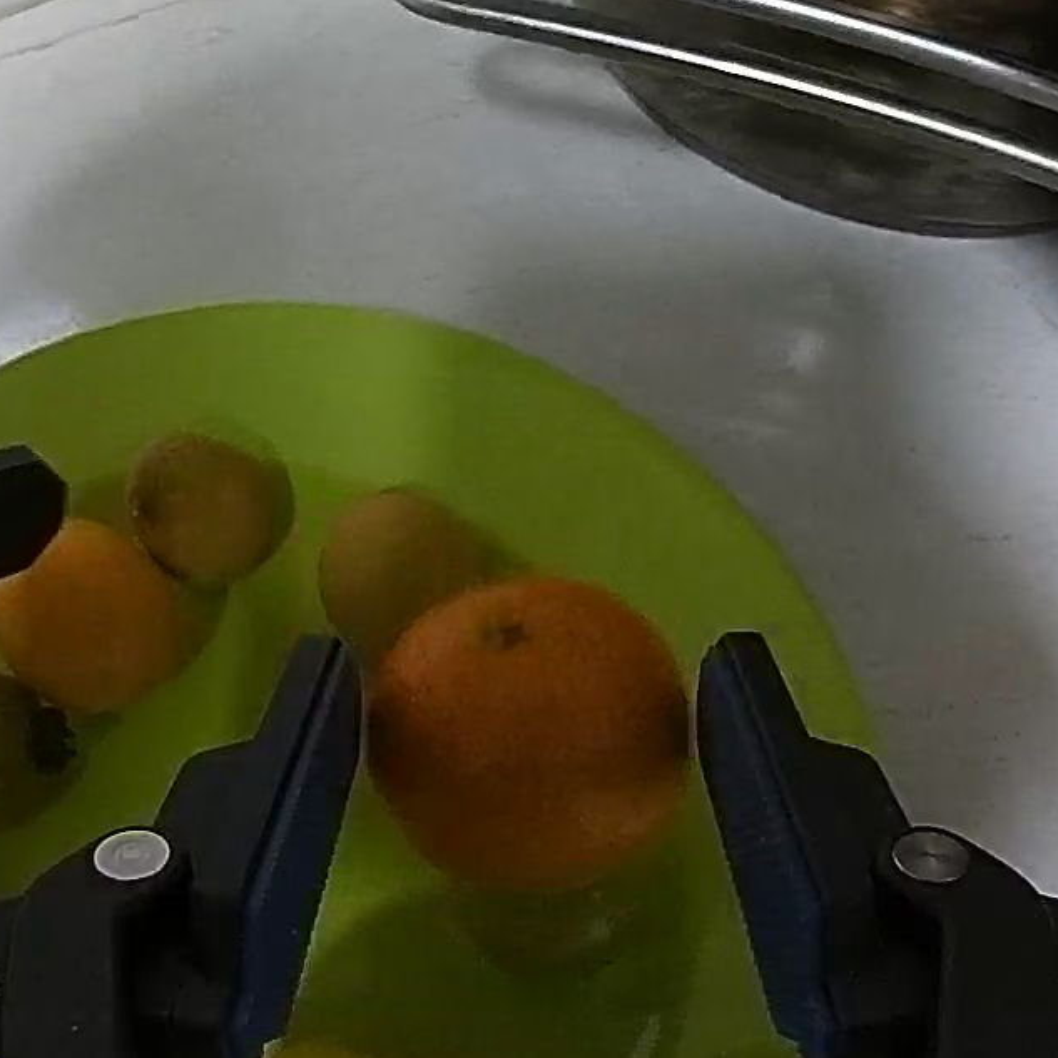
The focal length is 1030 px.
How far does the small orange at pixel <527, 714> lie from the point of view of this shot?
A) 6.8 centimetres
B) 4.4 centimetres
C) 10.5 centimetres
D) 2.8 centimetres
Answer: C) 10.5 centimetres
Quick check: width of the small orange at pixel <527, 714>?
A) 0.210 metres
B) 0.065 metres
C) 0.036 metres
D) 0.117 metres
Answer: C) 0.036 metres
